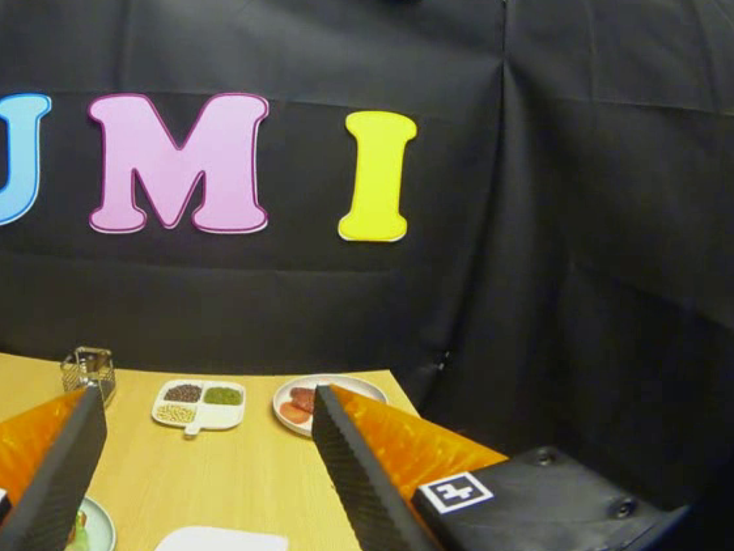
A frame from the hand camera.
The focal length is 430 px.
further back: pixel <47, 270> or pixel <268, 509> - pixel <47, 270>
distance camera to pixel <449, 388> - 44 in
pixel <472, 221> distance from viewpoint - 40 in
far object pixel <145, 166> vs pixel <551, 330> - pixel <551, 330>
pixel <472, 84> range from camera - 37 in
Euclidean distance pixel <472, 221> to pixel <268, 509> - 32 in
